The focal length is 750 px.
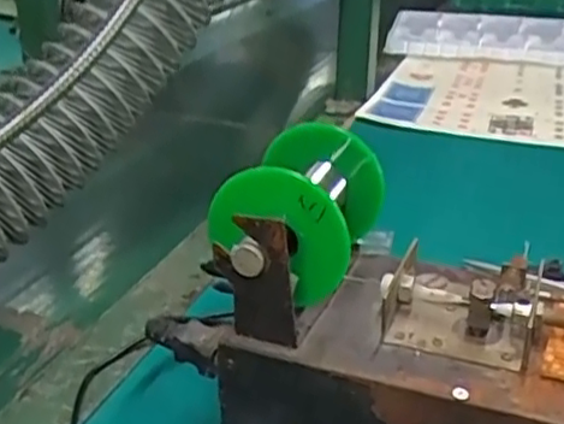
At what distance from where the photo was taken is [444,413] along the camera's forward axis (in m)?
0.312

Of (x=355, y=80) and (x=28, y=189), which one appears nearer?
(x=28, y=189)

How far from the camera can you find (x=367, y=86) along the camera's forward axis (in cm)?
90.6

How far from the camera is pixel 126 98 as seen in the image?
19.87 inches

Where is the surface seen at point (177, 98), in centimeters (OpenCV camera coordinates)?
(-17.7, -19.3, 127.7)

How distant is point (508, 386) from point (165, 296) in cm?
26.6

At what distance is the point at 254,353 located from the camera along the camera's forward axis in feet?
1.115

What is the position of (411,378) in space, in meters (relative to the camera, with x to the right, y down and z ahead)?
(0.056, 0.071, 0.321)

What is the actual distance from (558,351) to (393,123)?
0.527 metres

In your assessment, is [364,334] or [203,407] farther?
[203,407]

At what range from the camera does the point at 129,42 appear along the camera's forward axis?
0.493 m

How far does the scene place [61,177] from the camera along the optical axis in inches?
19.08

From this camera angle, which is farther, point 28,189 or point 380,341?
point 28,189

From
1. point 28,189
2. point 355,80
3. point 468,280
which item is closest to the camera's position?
point 468,280

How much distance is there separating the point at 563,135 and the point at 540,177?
0.072 metres

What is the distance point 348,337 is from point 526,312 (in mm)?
82

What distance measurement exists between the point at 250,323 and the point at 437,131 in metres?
0.524

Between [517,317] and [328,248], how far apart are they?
92mm

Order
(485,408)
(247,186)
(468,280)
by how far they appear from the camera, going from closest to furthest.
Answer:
(485,408), (247,186), (468,280)

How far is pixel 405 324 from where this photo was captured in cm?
35.2

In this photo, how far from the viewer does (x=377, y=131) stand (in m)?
0.844

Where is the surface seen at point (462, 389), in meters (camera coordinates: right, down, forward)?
(0.075, 0.074, 0.311)

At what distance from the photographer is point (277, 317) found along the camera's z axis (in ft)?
1.099
